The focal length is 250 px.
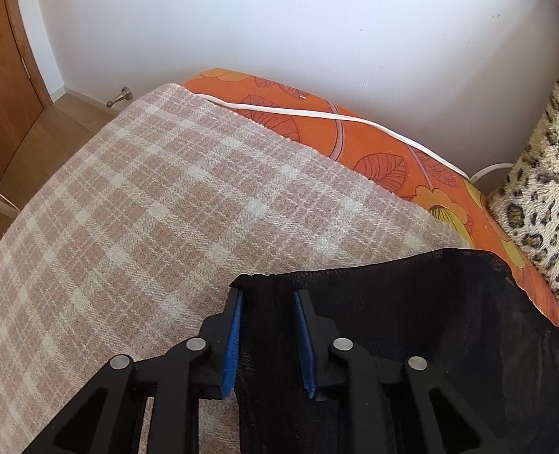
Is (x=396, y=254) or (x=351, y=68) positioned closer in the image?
(x=396, y=254)

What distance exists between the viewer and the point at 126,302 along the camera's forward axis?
0.377 feet

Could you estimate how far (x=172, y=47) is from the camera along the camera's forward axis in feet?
1.186

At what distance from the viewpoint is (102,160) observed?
6.48 inches

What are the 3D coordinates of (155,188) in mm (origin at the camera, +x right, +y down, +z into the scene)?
(-83, -26, 154)

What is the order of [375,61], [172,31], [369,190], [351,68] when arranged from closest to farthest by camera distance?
[369,190], [375,61], [351,68], [172,31]

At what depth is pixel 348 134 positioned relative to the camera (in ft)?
0.662

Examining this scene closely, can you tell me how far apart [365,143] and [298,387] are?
0.614 feet

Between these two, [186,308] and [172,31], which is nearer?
[186,308]

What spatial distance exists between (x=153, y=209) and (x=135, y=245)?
26 millimetres

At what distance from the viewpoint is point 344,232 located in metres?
0.150

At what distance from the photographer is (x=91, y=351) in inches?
3.80

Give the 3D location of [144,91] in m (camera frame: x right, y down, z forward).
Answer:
(-0.344, -0.356, 0.517)

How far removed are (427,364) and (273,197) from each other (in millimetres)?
126

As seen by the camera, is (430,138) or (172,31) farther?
(172,31)

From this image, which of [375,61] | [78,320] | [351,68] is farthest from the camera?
[351,68]

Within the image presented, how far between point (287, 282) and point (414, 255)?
0.287 feet

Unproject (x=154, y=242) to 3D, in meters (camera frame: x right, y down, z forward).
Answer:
(-0.073, 0.009, 0.135)

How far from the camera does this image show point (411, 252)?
148 mm

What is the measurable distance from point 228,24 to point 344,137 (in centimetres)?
27.2

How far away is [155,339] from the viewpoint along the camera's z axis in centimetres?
10.8

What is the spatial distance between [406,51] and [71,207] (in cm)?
35.1

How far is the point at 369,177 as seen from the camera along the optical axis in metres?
0.178
